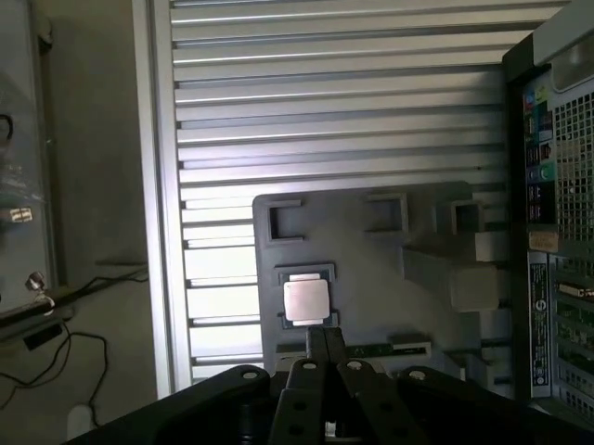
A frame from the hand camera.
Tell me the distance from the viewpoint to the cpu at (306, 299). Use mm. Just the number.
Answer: 341
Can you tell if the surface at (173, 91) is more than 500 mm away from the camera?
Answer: No.
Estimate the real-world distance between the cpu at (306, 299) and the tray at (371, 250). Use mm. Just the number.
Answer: 79
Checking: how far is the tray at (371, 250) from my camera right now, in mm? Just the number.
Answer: 355
